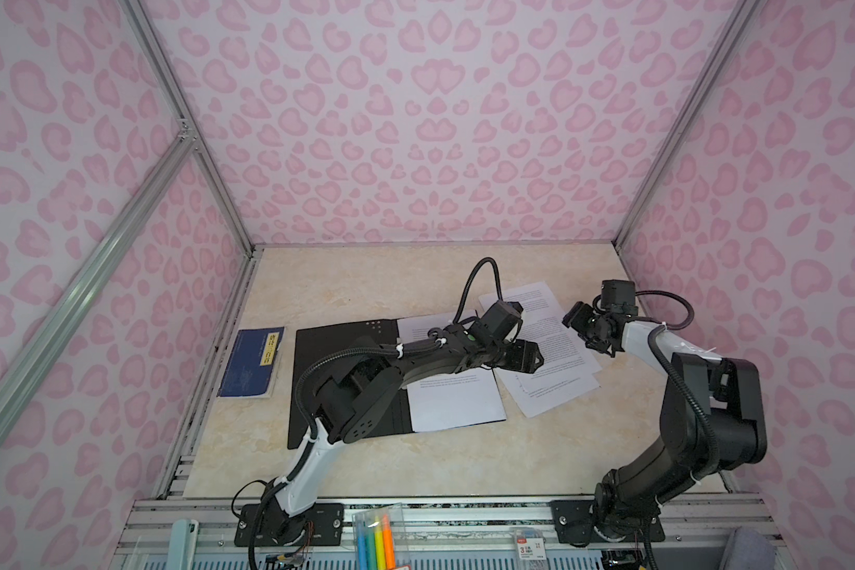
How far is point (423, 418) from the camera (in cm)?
87.2
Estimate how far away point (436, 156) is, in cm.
104.4
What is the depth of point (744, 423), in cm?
47.0
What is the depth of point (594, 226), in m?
1.224
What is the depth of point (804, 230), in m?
0.690
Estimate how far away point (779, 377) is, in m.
0.738
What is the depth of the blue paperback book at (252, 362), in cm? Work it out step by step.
Actual span ≈ 17.6 cm
Edge pixels: (241, 395), (264, 328)
Apparent span = √((264 − 241)² + (395 − 328)²) = 71 px
Focal length ≈ 390 px
Distance = focal length × actual span ÷ apparent span = 390 × 17.6 ÷ 71 = 96.7 cm
